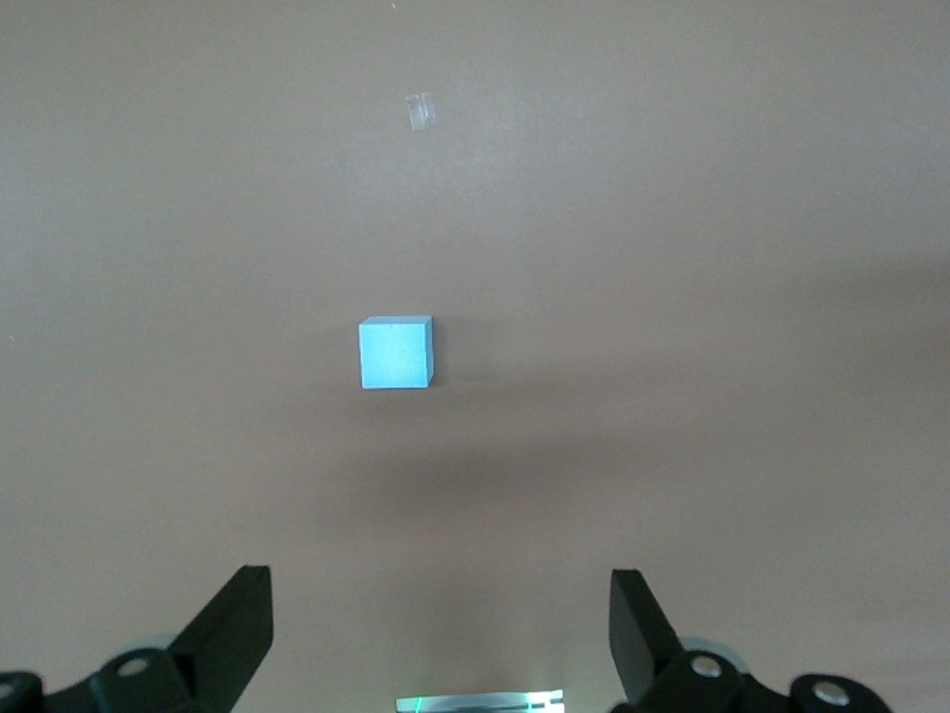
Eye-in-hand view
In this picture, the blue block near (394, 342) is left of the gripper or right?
Left.

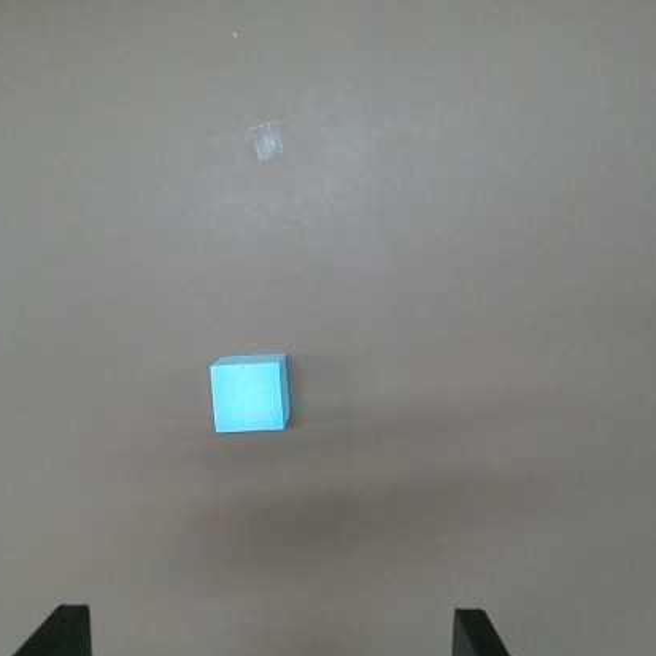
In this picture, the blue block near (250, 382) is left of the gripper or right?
Left.

